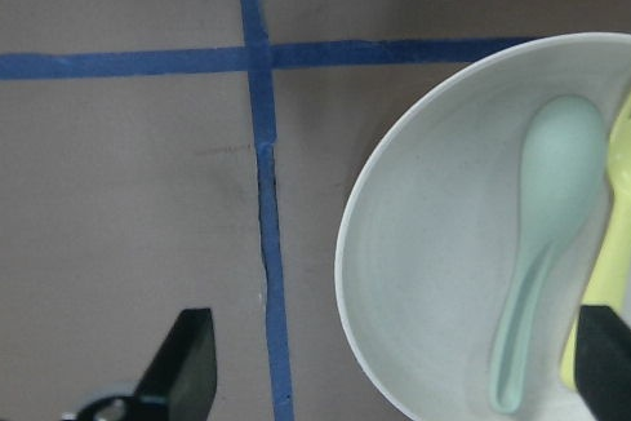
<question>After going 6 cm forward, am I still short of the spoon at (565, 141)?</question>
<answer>Yep</answer>
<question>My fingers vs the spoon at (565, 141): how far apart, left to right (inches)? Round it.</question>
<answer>Right 3 in</answer>
